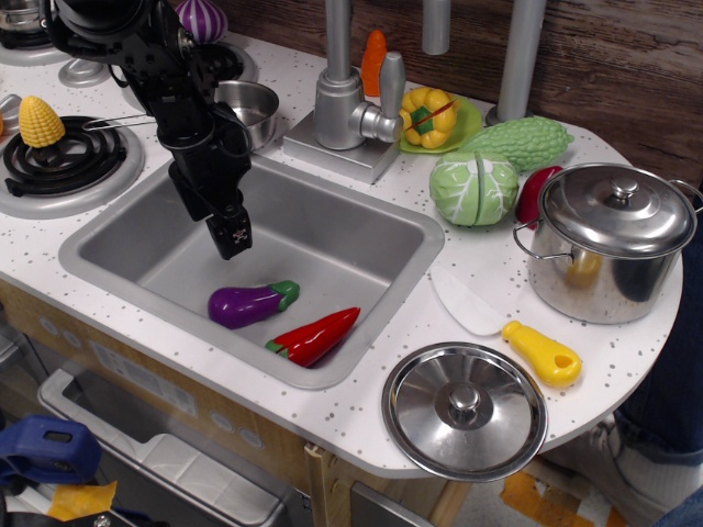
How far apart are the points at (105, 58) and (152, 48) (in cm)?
2.9
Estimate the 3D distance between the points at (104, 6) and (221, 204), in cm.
18.0
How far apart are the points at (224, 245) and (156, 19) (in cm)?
17.6
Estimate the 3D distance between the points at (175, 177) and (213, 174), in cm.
5.3
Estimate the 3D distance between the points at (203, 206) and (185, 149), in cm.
10.7
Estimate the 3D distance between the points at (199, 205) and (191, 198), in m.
0.01
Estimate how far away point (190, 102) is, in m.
0.43
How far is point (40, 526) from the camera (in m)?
0.27
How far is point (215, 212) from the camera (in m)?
0.50
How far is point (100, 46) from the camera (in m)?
0.36
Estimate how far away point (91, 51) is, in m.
0.36
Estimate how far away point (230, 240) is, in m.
0.52
